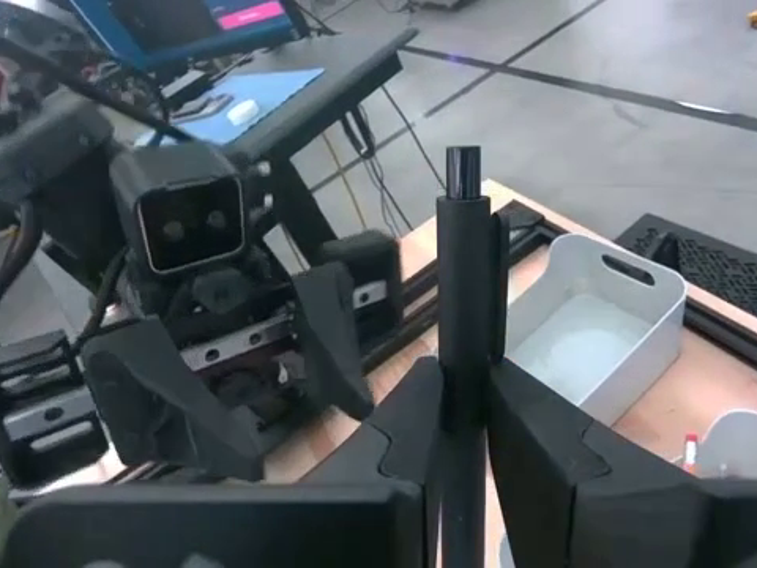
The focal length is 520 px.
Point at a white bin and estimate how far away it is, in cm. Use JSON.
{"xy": [595, 317], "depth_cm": 51.7}
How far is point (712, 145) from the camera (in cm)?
198.4
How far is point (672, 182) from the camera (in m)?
1.928
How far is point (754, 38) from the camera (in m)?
2.380
